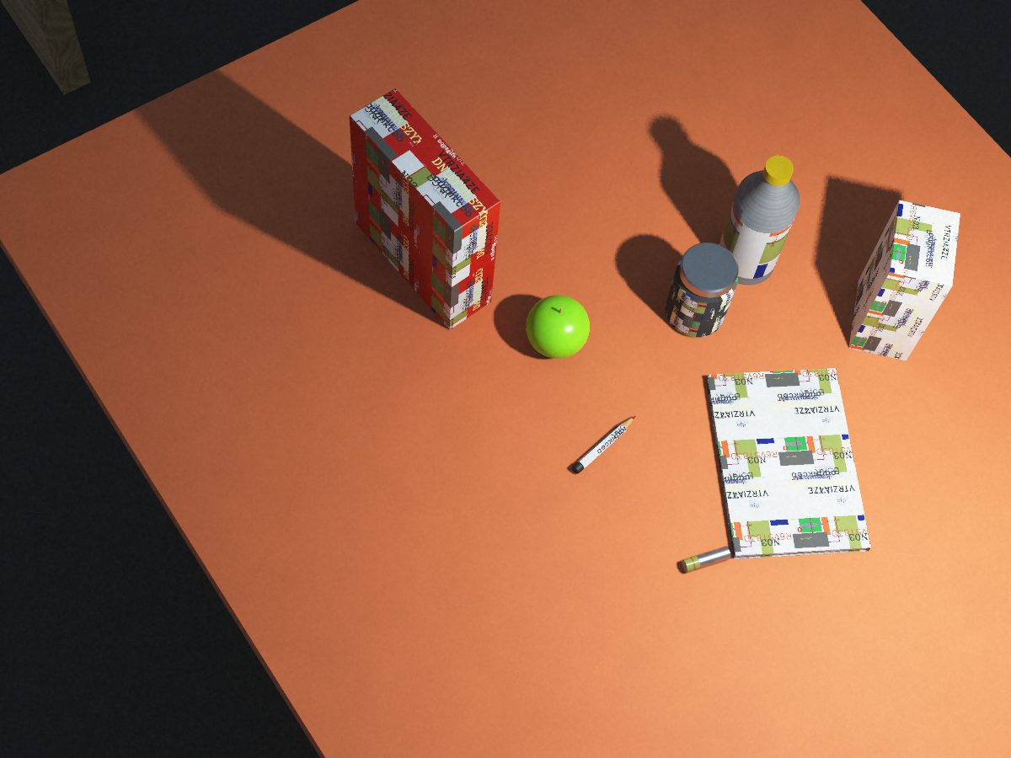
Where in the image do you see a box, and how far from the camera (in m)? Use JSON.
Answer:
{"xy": [905, 280], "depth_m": 1.638}

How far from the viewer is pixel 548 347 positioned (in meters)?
1.717

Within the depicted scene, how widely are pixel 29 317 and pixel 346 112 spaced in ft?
2.941

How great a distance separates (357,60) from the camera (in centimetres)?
192.7

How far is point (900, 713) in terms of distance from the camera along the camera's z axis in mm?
1599

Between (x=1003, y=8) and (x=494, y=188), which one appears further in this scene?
(x=1003, y=8)

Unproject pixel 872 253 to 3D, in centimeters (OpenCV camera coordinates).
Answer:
(41.1, -14.0, 176.9)

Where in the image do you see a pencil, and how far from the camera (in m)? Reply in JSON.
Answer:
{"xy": [601, 445], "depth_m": 1.703}

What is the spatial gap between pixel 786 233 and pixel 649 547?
1.242 feet

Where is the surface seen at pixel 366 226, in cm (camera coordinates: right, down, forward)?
(-15.8, -17.4, 179.5)

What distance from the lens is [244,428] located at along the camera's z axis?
1701 millimetres

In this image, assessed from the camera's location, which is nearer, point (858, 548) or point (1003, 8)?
point (858, 548)

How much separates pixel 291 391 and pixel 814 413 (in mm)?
574

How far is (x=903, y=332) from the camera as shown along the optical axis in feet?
5.671

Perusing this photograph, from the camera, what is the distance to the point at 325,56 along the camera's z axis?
192.7cm

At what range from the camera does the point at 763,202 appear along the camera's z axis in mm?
1685

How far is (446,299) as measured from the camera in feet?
5.626

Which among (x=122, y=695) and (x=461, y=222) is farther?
(x=122, y=695)

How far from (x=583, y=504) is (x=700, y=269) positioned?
0.926ft
